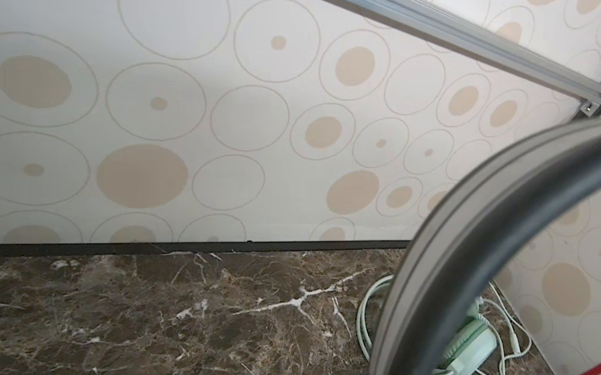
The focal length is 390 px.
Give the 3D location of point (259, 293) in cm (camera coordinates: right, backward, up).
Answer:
(-5.5, -61.4, -14.9)

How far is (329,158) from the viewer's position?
0.634 m

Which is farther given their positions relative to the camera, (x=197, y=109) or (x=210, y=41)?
(x=197, y=109)

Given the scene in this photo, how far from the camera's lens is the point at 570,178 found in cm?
5.7

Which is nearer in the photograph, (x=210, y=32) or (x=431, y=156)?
(x=210, y=32)

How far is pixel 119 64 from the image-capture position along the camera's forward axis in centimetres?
45.8

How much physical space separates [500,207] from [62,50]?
0.477m

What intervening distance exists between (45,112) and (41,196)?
0.118 metres

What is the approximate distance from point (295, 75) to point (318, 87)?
0.038 meters

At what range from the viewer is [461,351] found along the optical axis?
55.8 cm

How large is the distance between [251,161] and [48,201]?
246 millimetres

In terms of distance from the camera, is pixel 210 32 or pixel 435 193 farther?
pixel 435 193

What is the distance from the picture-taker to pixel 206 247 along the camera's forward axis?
2.112 ft

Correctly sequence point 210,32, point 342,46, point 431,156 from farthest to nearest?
point 431,156, point 342,46, point 210,32

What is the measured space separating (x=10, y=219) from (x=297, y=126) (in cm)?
36.4

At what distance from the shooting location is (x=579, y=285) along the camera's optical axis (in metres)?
0.718

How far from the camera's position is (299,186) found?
66.0 cm

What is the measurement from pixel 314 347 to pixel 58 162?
1.291ft

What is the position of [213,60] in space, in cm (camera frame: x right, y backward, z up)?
(-9.6, -47.8, 14.0)

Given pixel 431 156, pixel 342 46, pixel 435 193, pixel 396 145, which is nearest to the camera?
pixel 342 46

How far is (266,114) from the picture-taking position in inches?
21.52

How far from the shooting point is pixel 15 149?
0.497 meters

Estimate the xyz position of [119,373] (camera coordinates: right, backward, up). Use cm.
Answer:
(-19.4, -48.6, -19.2)
